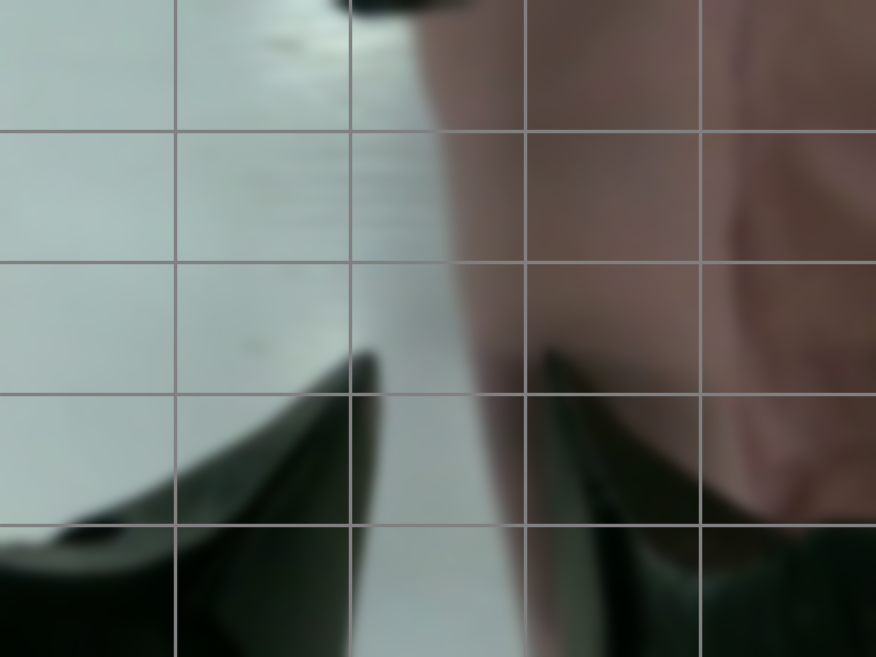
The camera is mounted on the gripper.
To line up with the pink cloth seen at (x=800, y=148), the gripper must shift right.
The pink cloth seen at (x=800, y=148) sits 17 centimeters from the camera.
